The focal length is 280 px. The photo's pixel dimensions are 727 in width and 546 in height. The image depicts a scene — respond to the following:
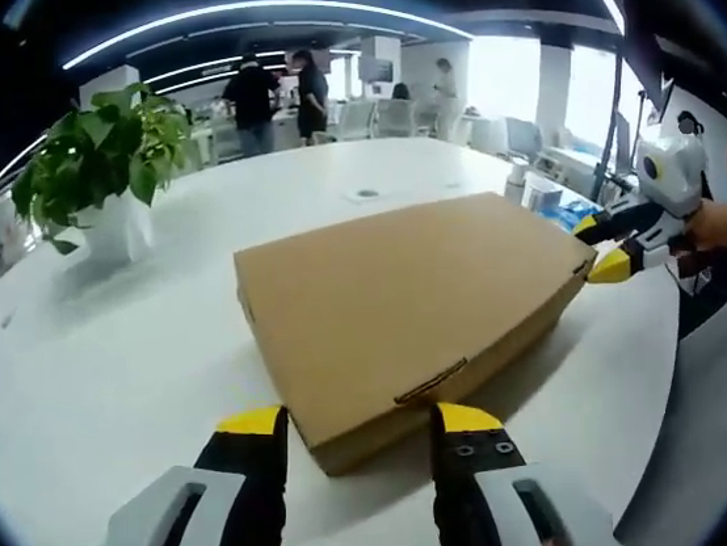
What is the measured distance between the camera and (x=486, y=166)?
795 mm

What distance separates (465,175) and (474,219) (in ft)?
1.733

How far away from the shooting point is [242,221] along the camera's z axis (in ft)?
1.469

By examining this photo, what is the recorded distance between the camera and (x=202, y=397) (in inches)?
7.37

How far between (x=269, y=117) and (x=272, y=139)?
242mm

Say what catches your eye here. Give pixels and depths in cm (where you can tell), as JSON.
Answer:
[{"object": "potted plant", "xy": [108, 169]}, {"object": "shoe box", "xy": [410, 307], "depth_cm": 14.5}]

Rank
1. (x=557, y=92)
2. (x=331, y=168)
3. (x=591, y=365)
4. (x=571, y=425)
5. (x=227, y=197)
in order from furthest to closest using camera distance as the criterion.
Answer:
(x=557, y=92) → (x=331, y=168) → (x=227, y=197) → (x=591, y=365) → (x=571, y=425)

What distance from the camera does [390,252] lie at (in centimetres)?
18.5

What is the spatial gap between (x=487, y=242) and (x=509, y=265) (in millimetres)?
31

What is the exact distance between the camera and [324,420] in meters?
0.095

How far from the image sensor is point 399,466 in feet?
0.497

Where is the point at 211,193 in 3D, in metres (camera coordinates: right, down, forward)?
(-0.374, -0.201, 0.595)

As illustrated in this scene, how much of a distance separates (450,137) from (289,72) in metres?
2.475

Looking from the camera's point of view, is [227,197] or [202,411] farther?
[227,197]

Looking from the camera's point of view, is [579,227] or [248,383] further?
[579,227]

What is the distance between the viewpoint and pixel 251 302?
0.149m

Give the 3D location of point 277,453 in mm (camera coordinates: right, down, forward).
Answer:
(-28, 59, 74)

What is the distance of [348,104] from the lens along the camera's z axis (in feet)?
7.395
